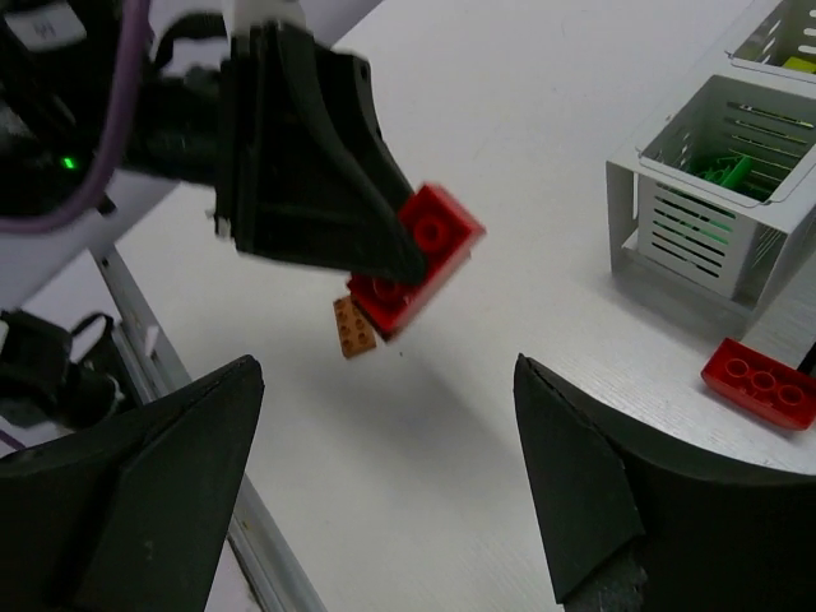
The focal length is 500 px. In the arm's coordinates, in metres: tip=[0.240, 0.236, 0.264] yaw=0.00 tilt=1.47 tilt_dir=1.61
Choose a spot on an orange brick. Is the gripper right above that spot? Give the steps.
Orange brick: pixel (358, 338)
Where the gripper would land: (526, 523)
Gap right in the image ~ -0.132 m
Gap up in the image ~ 0.166 m
Image right, in the arm's axes = (cos(yaw), sin(yaw)) = (cos(0.00), sin(0.00)) = (1.000, 0.000)
Image up, in the arm's axes = (-sin(yaw), cos(yaw)) = (0.000, 1.000)
Move = gap right * image right + gap up * image up = -0.132 * (1.000, 0.000) + 0.166 * (0.000, 1.000) = (-0.132, 0.166) m
New position = tip + move = (0.240, 0.236) + (-0.132, 0.166) = (0.108, 0.402) m
Length of the move = sqrt((-0.132)**2 + 0.166**2) = 0.212 m
Lined up (within 0.02 m)? 0.212 >= 0.02, so no
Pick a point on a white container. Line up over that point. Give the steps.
White container: pixel (735, 242)
Where the gripper would land: (526, 523)
Gap right in the image ~ 0.156 m
Gap up in the image ~ 0.131 m
Image right, in the arm's axes = (cos(yaw), sin(yaw)) = (cos(0.00), sin(0.00)) = (1.000, 0.000)
Image up, in the arm's axes = (-sin(yaw), cos(yaw)) = (0.000, 1.000)
Move = gap right * image right + gap up * image up = 0.156 * (1.000, 0.000) + 0.131 * (0.000, 1.000) = (0.156, 0.131) m
New position = tip + move = (0.240, 0.236) + (0.156, 0.131) = (0.396, 0.367) m
Length of the move = sqrt(0.156**2 + 0.131**2) = 0.204 m
Already lined up (within 0.02 m)? 0.204 >= 0.02, so no
